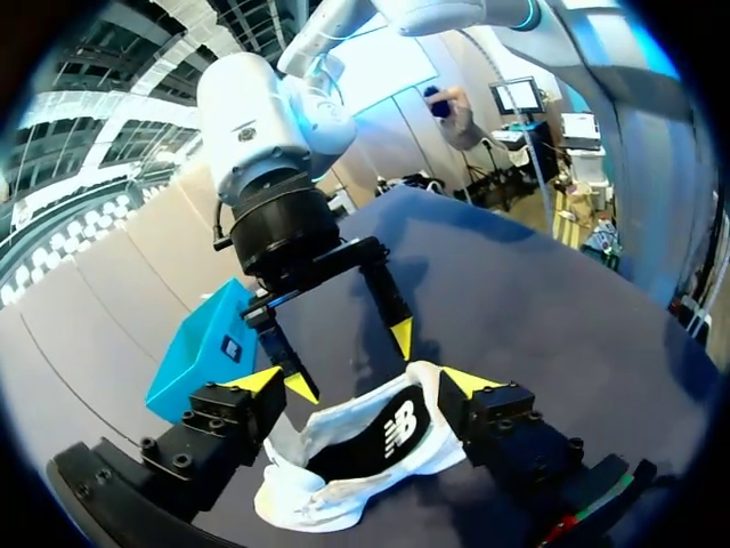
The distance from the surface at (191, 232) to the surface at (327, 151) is 103 in.
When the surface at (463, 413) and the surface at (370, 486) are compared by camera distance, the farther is the surface at (370, 486).
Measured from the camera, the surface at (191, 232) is 83 in away.
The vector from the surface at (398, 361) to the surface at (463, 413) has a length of 10 in.
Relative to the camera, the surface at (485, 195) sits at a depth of 78 in.
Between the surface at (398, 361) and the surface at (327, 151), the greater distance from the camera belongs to the surface at (398, 361).
